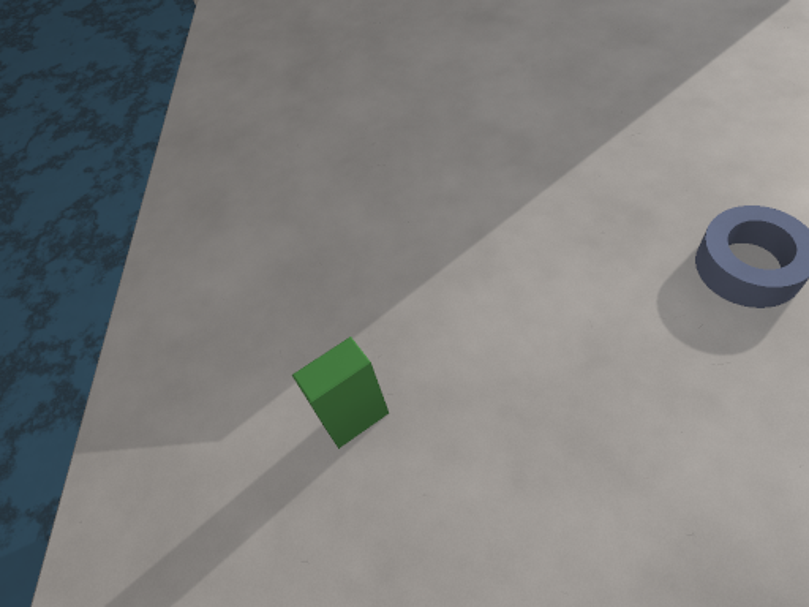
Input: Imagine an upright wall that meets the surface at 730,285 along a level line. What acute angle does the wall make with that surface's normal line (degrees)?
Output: 89
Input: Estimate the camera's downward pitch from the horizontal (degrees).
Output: 56
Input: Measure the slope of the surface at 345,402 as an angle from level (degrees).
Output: 90
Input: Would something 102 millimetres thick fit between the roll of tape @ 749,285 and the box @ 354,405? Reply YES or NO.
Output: YES
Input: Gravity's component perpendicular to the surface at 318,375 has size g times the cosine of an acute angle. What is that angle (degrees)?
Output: 0
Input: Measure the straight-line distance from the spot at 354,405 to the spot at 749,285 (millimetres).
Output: 202
